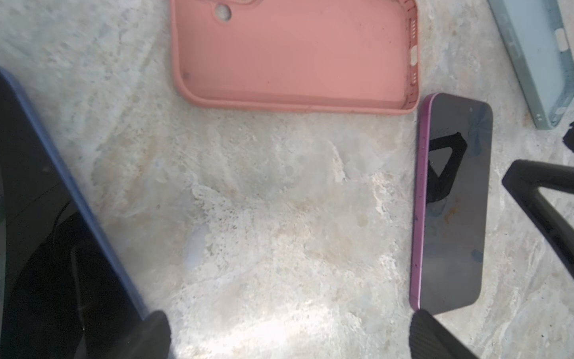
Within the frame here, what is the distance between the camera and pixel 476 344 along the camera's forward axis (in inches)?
8.92

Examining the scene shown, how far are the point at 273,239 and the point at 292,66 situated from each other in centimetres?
8.9

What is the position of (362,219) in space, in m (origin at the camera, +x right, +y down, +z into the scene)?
(0.048, 0.024, 0.171)

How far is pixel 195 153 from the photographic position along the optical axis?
128mm

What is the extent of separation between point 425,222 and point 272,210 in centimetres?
11.1

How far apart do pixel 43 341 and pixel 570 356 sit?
470 millimetres

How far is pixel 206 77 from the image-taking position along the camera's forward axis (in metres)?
0.127

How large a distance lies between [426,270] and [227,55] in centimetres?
18.2

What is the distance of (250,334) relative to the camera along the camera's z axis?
0.143 metres

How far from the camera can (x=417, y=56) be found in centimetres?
17.3

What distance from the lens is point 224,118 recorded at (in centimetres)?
13.3

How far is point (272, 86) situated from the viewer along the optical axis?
141 millimetres

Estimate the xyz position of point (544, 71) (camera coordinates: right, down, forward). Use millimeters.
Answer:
(246, -97, 249)

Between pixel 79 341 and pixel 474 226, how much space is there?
0.248 metres

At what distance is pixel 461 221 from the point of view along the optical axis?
0.653 feet

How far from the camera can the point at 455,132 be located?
7.45 inches

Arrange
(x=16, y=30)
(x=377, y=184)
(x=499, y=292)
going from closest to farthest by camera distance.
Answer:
(x=16, y=30), (x=377, y=184), (x=499, y=292)

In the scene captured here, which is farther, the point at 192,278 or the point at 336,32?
the point at 336,32

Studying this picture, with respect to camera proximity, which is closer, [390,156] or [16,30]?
[16,30]

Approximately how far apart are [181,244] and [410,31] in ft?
0.620

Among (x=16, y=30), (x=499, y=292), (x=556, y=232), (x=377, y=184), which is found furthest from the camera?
(x=499, y=292)

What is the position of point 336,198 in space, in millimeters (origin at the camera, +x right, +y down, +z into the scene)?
(30, 11, 162)
